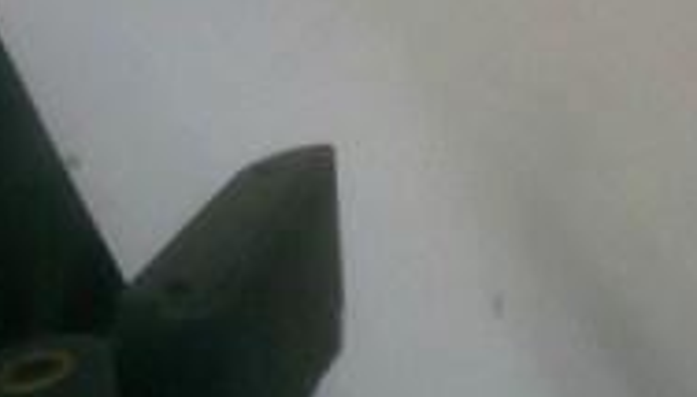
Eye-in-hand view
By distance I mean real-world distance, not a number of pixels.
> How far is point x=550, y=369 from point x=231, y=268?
105 millimetres
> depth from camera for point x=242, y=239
81 millimetres
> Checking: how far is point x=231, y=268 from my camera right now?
76 millimetres
